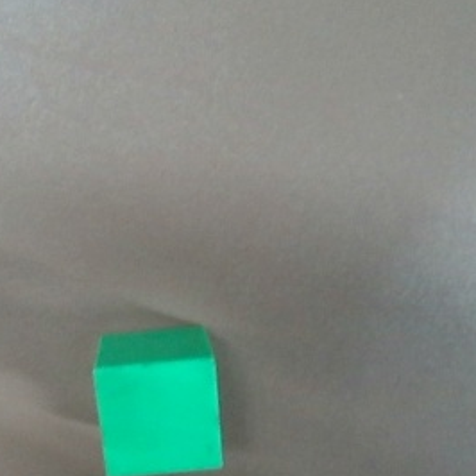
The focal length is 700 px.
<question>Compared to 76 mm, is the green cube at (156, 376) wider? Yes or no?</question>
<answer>no</answer>
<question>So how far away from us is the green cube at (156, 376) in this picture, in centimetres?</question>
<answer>I'd say 18.3 cm.</answer>
